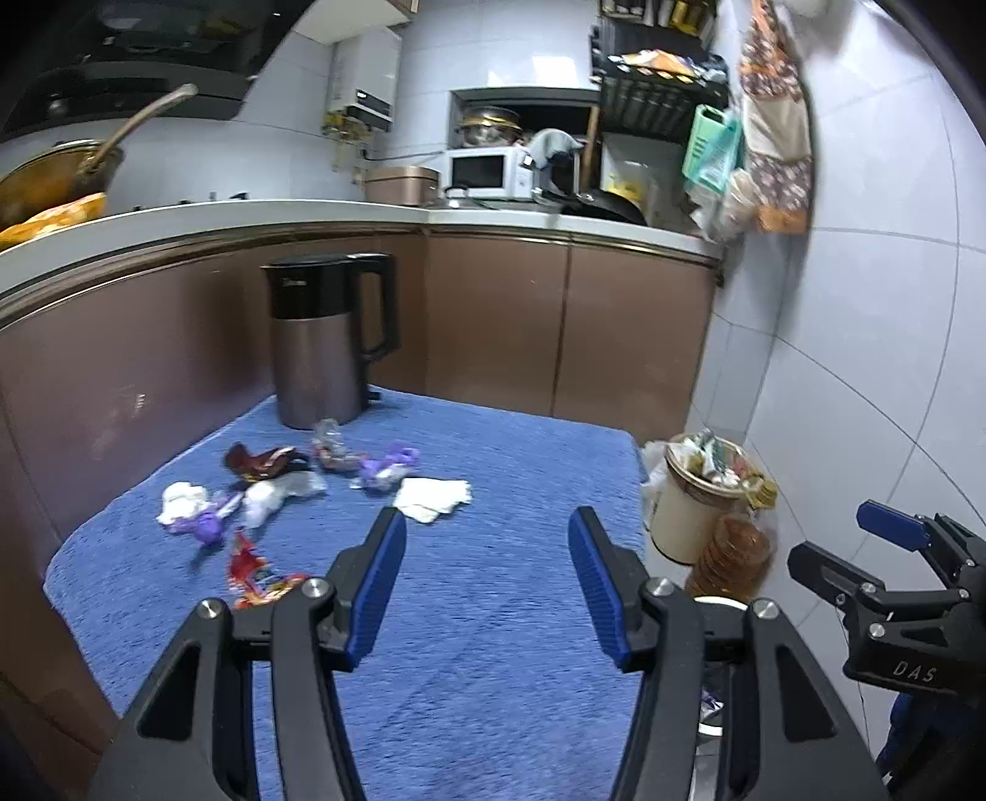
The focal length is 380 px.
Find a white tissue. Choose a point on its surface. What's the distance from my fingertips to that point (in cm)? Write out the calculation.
Where the fingertips would meet: at (487, 512), depth ≈ 13.1 cm
White tissue: at (423, 499), depth ≈ 37.4 cm
Ahead = object depth − fingertip depth = 37.4 − 13.1 = 24.3 cm
Right of the fingertips ≈ -6.6 cm
Down from the fingertips ≈ 5.2 cm
Distance = √(ahead² + right² + down²) = √(24.3² + (-6.6)² + 5.2²) = 25.7 cm
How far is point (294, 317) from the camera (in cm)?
44.5
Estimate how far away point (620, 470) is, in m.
0.453
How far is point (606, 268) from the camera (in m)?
1.012
